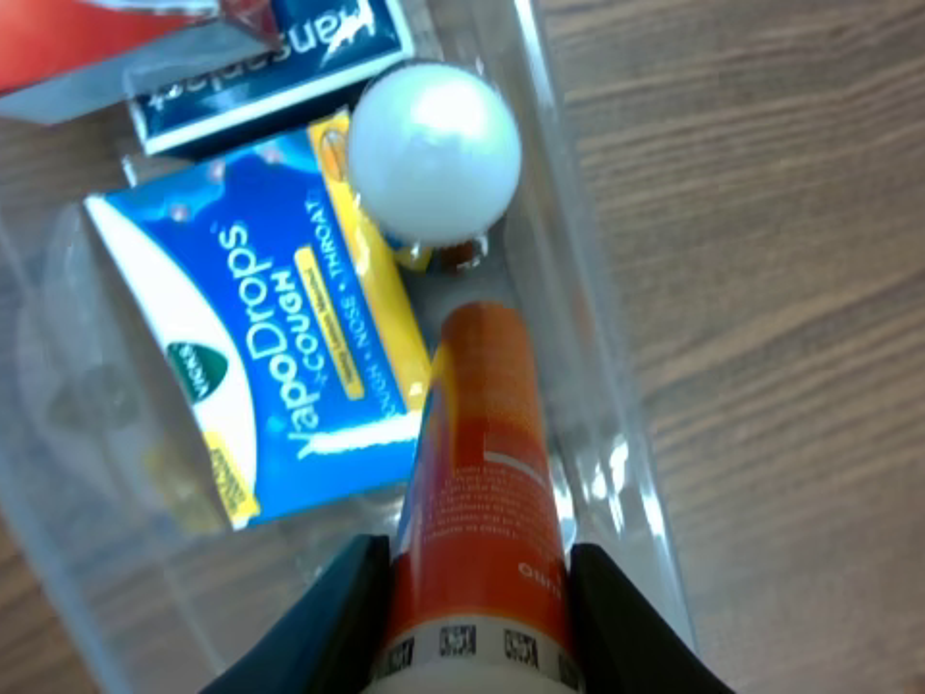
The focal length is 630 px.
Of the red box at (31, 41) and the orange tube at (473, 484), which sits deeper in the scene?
the red box
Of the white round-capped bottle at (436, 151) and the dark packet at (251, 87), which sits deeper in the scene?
the dark packet
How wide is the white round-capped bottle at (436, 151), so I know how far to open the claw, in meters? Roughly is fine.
approximately 0.03m
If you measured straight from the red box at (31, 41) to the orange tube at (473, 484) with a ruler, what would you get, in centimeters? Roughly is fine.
approximately 14cm
